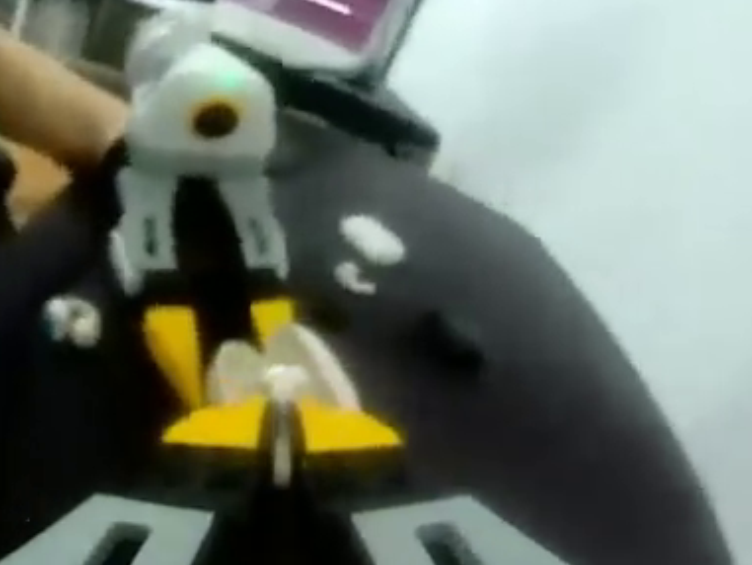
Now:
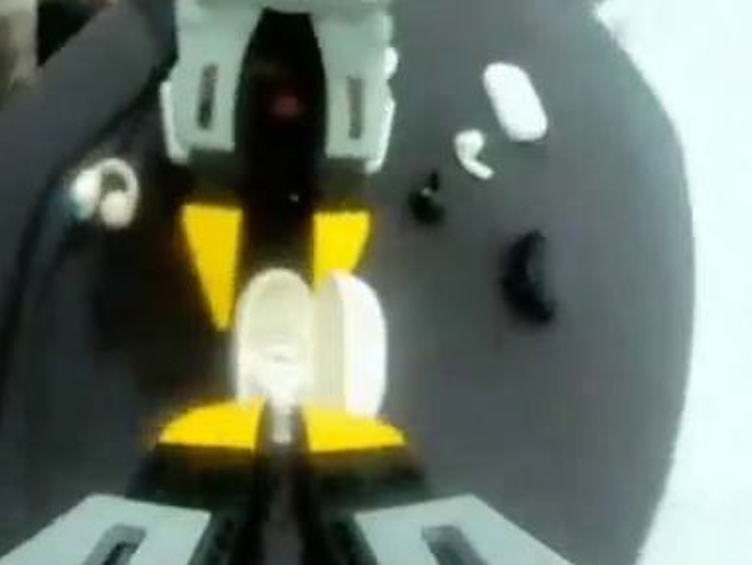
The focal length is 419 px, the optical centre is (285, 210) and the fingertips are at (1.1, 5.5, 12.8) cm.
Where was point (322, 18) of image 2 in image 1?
[222, 180]
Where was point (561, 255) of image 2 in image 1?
[468, 323]
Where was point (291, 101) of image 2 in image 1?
[203, 251]
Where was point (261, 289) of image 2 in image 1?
[225, 353]
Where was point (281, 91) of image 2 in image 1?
[195, 240]
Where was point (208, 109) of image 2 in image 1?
[152, 244]
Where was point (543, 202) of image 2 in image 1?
[429, 299]
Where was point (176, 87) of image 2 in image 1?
[125, 232]
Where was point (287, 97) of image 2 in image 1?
[200, 247]
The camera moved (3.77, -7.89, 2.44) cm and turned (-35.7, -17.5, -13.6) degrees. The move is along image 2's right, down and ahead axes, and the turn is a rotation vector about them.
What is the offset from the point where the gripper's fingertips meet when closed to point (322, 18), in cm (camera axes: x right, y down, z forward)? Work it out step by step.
Match in image 1: (222, 180)
Lens distortion: too large to triangulate
Depth ≈ 15.3 cm
Right of the camera ≈ 1.5 cm
Down from the camera ≈ -7.6 cm
Offset = (right, down, depth) − fingertips = (1.5, -7.6, 15.3) − (1.1, 5.5, 12.8) = (0.4, -13.1, 2.5) cm
Between the fingers? no
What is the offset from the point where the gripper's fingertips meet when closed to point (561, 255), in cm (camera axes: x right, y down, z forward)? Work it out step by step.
Match in image 1: (468, 323)
Lens distortion: large, but it mostly cancels out here
Without the rotation = (468, 323) rotated by (35.7, 17.5, 13.6) degrees = (644, 117)
Shift in y = 117 − 255 = -138 px
Pixels from centre = 117 − 210 = -93 px
Depth = (focal length × move down − pixels from centre × move ahead) / shift = (419 × (-7.89) − (-93) × 2.44) / (-138) = (-3305.91 − (-226.92)) / (-138) = -3078.99 / (-138) = 22.3 cm
Right of the camera ≈ 17.6 cm
Down from the camera ≈ 2.9 cm
Offset = (right, down, depth) − fingertips = (17.6, 2.9, 22.3) − (1.1, 5.5, 12.8) = (16.5, -2.6, 9.5) cm
Between the fingers? no
